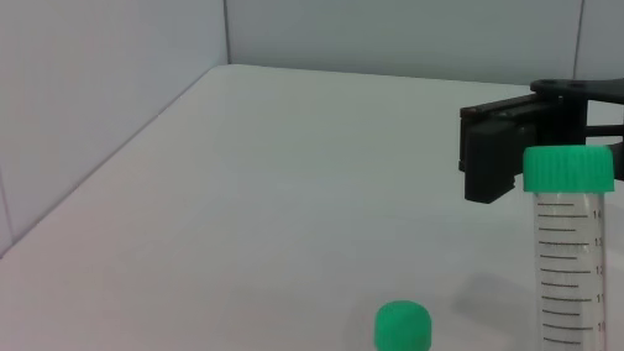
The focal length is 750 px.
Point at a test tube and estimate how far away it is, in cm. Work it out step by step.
Pixel: (402, 333)
Opposite edges: (375, 346), (430, 346)
Span in pixels = 430 - 375 = 55 px
Real span ≈ 2.0 cm
Depth = focal length × real span / span in pixels = 750 × 2.0 / 55 = 27.3 cm
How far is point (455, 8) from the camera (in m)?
0.779
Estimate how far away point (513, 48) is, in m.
0.792
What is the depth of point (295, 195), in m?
0.575
